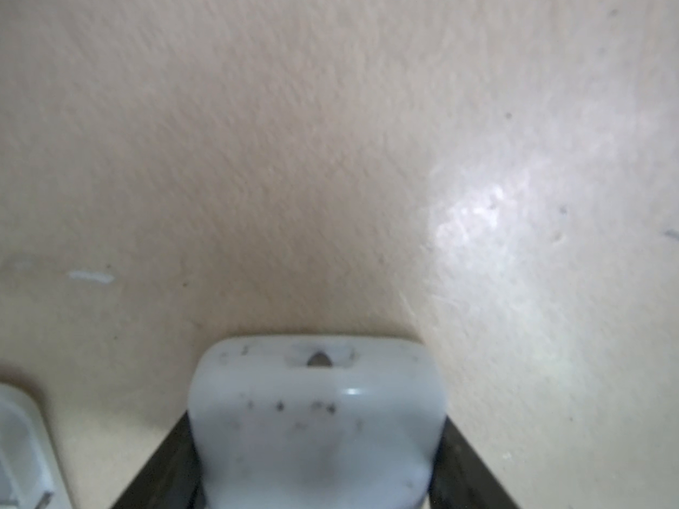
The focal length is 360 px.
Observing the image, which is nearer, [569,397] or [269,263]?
[269,263]

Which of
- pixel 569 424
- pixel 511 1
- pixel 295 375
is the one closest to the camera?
pixel 511 1

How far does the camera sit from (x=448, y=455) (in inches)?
3.21

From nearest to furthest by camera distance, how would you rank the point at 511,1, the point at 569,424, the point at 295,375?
the point at 511,1 < the point at 295,375 < the point at 569,424

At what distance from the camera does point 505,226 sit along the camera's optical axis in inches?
2.64

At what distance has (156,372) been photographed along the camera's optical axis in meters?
0.078

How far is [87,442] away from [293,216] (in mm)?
76

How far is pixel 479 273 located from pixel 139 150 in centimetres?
6.4

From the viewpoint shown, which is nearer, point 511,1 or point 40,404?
point 511,1

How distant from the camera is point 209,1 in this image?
4.6 cm

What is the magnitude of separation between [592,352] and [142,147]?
96 mm

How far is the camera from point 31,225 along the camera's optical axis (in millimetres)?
61

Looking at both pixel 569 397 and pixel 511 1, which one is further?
pixel 569 397

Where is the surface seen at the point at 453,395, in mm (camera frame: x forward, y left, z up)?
(87, -25, -29)

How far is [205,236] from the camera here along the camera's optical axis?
0.064m

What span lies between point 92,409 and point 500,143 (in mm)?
99

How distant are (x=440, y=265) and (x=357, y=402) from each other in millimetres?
28

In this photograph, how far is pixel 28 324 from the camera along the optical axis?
0.232 feet

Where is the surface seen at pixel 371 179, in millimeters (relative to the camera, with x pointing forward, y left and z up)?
(61, -5, 12)

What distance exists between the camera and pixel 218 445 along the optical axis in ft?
0.232

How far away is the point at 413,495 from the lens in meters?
0.079

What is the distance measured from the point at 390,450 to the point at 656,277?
59mm

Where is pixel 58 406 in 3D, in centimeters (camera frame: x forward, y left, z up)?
(8.2, 6.4, -3.2)
